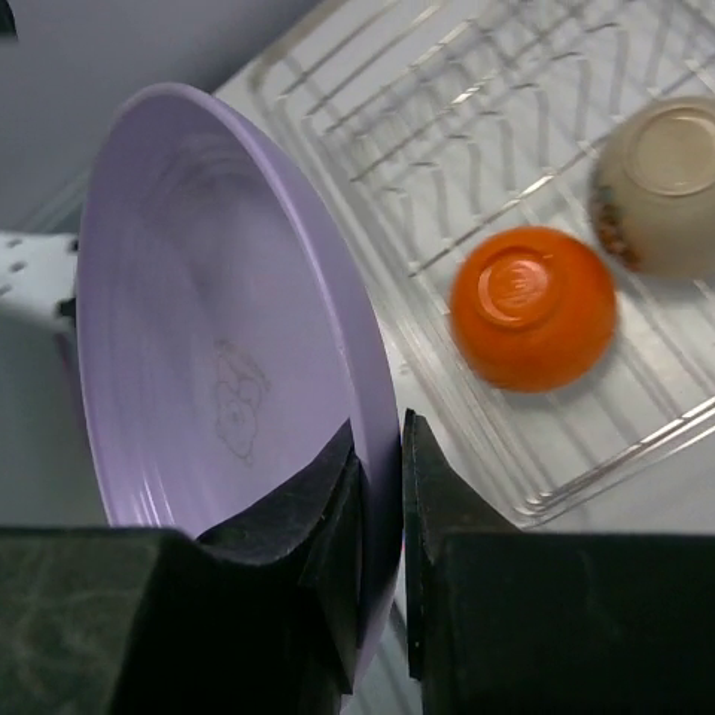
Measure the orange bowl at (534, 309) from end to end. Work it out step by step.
True span ≈ 10.6 cm
Opposite edges: (450, 309), (615, 309)
Apparent span = 615 - 450 = 165 px
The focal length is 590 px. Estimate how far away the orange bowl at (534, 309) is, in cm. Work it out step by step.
Distance from the camera = focal length × true span / apparent span = 590 × 10.6 / 165 = 37.9 cm
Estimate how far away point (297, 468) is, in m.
0.180
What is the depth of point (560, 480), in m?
0.404
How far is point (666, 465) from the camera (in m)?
0.381
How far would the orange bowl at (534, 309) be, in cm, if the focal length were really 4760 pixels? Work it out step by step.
Distance from the camera = focal length × true span / apparent span = 4760 × 10.6 / 165 = 305.8 cm
